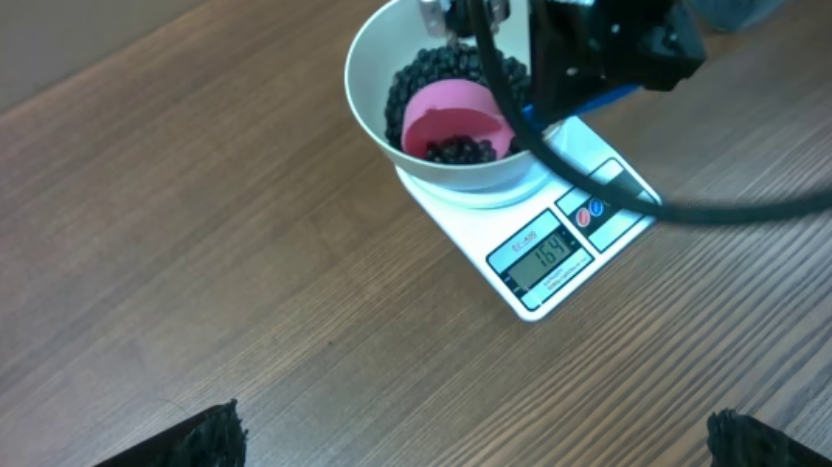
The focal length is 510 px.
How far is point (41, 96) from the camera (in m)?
0.474
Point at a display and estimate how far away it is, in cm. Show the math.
Pixel: (551, 250)
Edge pixels: (515, 282), (564, 241)
Span in the image = √((564 − 515)² + (282 − 241)²) = 64 px
Actual span ≈ 5.1 cm
Distance from the camera = focal length × actual span / span in the image = 510 × 5.1 / 64 = 40.6 cm
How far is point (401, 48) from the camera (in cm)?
39.6
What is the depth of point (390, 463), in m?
0.357
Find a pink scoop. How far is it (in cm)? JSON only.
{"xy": [450, 109], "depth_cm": 32.7}
